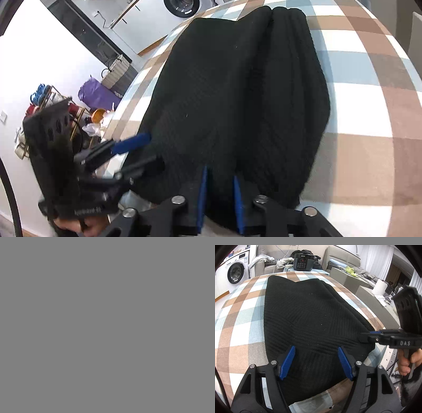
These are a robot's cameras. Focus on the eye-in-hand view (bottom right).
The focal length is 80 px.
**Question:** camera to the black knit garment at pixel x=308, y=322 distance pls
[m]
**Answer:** 0.176 metres.

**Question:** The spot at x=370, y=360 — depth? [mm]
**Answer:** 170 millimetres.

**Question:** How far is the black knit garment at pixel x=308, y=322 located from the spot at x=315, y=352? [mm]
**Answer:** 70 millimetres.

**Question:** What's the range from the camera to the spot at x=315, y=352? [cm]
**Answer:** 13.8 centimetres.

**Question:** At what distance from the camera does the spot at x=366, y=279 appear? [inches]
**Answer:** 53.4 inches.

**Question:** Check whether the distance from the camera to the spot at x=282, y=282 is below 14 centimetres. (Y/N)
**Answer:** N.

